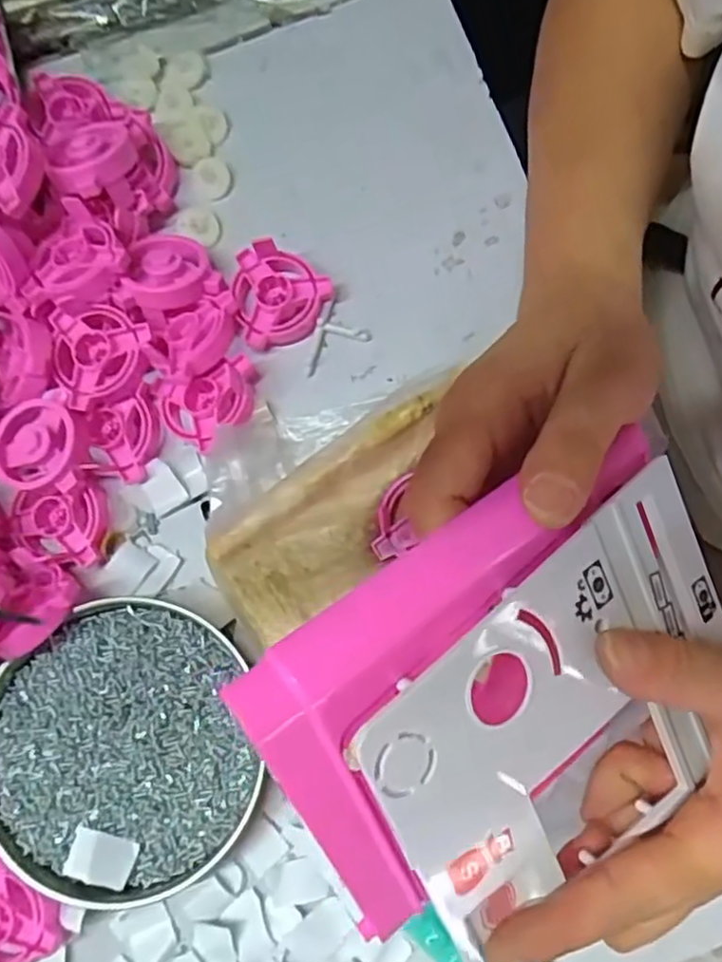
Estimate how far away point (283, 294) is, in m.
0.35
